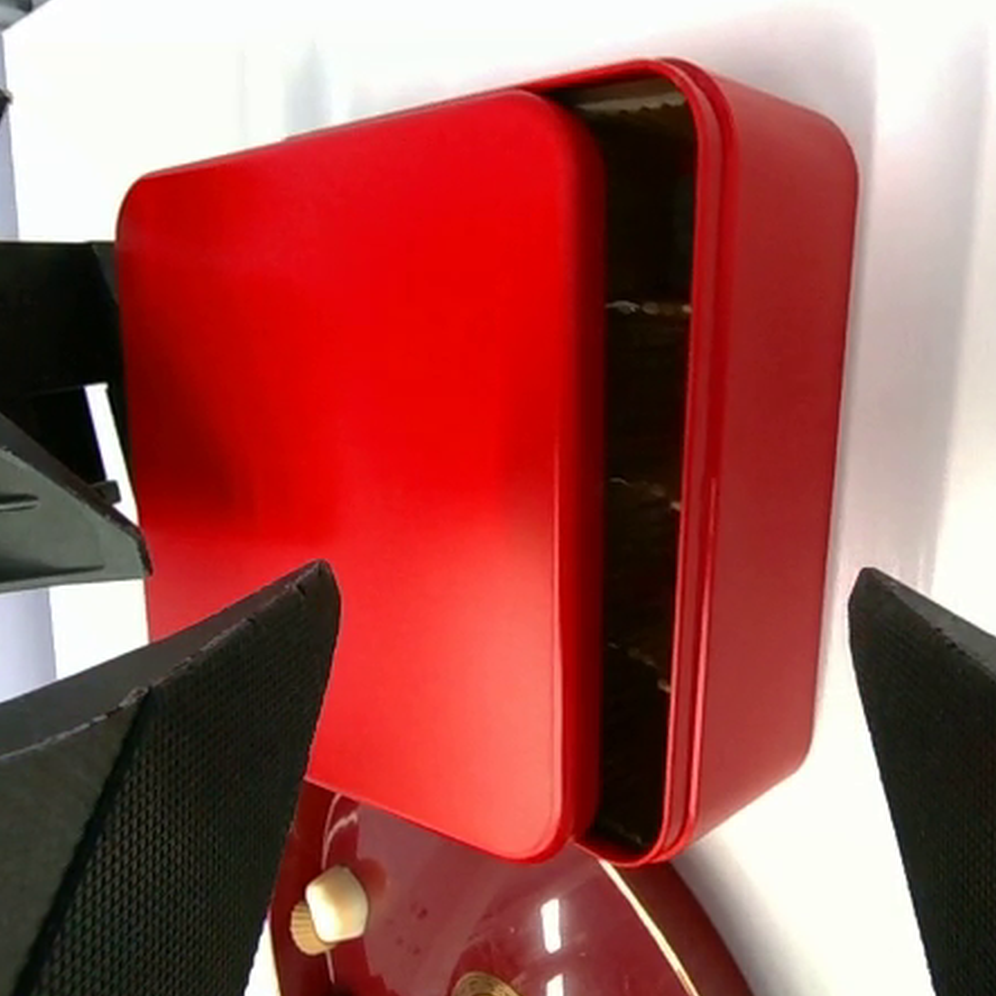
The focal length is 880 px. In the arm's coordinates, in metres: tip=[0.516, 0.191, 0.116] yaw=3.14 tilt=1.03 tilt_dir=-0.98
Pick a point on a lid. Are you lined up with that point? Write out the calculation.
Lid: pixel (362, 308)
Going straight down, the gripper lands at: (730, 562)
Error right in the picture ≈ -0.091 m
Error up in the picture ≈ 0.055 m
Picture right, in the arm's axes = (cos(yaw), sin(yaw)) = (cos(3.14), sin(3.14)) = (-1.000, 0.002)
Picture up, in the arm's axes = (-sin(yaw), cos(yaw)) = (-0.002, -1.000)
Move = error right × picture right + error up × picture up = -0.091 × (-1.000, 0.002) + 0.055 × (-0.002, -1.000) = (0.091, -0.055) m
Goal = tip + move = (0.516, 0.191) + (0.091, -0.055) = (0.607, 0.136) m
Length of the move = √(0.091² + (-0.055)²) = 0.106 m
Lined up (within 0.02 m)? 0.106 ≥ 0.02, so no
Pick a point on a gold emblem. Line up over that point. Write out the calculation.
Gold emblem: pixel (481, 990)
Going straight down, the gripper lands at: (730, 562)
Error right in the picture ≈ -0.158 m
Error up in the picture ≈ -0.201 m
Picture right, in the arm's axes = (cos(yaw), sin(yaw)) = (cos(3.14), sin(3.14)) = (-1.000, 0.002)
Picture up, in the arm's axes = (-sin(yaw), cos(yaw)) = (-0.002, -1.000)
Move = error right × picture right + error up × picture up = -0.158 × (-1.000, 0.002) + (-0.201) × (-0.002, -1.000) = (0.158, 0.201) m
Goal = tip + move = (0.516, 0.191) + (0.158, 0.201) = (0.674, 0.392) m
Length of the move = √(0.158² + 0.201²) = 0.256 m
Lined up to begin with (within 0.02 m)? 0.256 ≥ 0.02, so no
